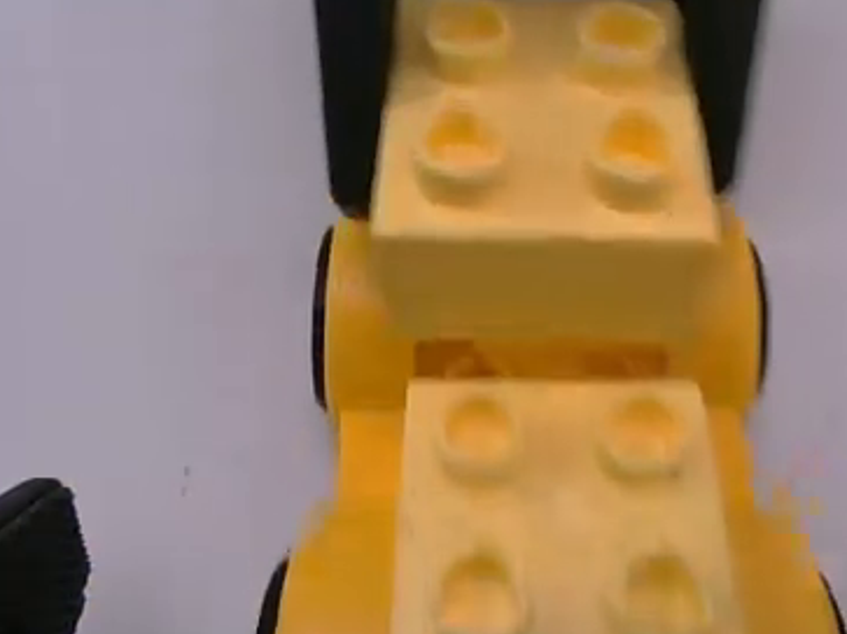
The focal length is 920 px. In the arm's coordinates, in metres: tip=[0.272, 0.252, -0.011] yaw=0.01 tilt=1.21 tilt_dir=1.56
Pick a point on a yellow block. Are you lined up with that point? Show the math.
Yellow block: at (549, 276)
Going straight down, the gripper lands at: (520, 525)
Error right in the picture ≈ 0.001 m
Error up in the picture ≈ 0.013 m
Picture right, in the arm's axes = (cos(yaw), sin(yaw)) = (cos(0.01), sin(0.01)) = (1.000, 0.010)
Picture up, in the arm's axes = (-sin(yaw), cos(yaw)) = (-0.010, 1.000)
Move = error right × picture right + error up × picture up = 0.001 × (1.000, 0.010) + 0.013 × (-0.010, 1.000) = (0.001, 0.013) m
Target = tip + move = (0.272, 0.252) + (0.001, 0.013) = (0.273, 0.265) m
Length of the move = √(0.001² + 0.013²) = 0.013 m
Lined up (within 0.02 m)? 0.013 < 0.02, so yes
